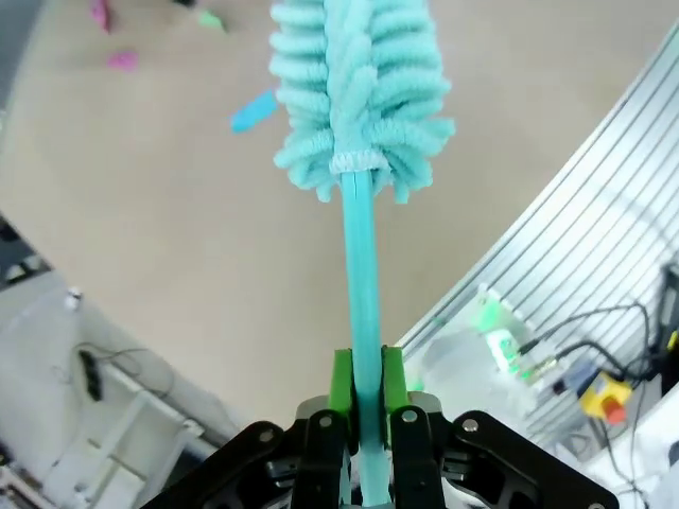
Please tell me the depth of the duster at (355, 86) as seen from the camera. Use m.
roughly 0.104 m
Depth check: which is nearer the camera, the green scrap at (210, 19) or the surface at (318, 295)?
the green scrap at (210, 19)
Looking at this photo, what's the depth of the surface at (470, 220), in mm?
roughly 369 mm
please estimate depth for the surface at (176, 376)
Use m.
roughly 1.658 m
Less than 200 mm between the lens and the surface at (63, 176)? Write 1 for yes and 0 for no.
0
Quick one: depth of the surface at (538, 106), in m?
roughly 0.318 m
